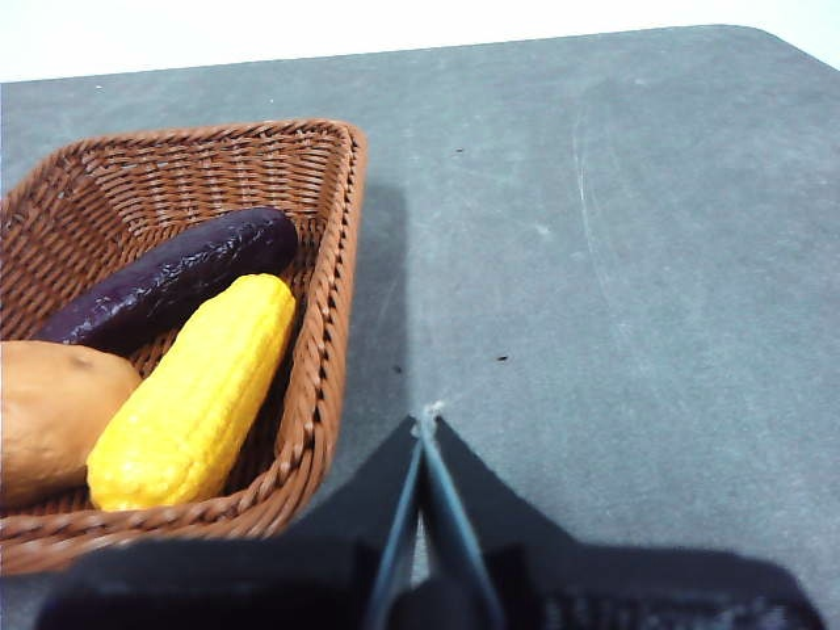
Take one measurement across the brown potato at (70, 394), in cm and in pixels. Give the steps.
True span ≈ 5.1 cm
Endpoints: (70, 345), (70, 486)
Span in pixels = 486 − 345 = 141 px
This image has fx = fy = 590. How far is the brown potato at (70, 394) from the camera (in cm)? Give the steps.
Depth = focal length × true span ÷ span in pixels = 590 × 5.1 ÷ 141 = 21.3 cm
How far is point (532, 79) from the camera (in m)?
0.587
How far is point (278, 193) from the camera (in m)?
0.388
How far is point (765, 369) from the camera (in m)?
0.281
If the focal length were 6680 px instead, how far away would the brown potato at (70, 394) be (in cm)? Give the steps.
Depth = focal length × true span ÷ span in pixels = 6680 × 5.1 ÷ 141 = 241.6 cm
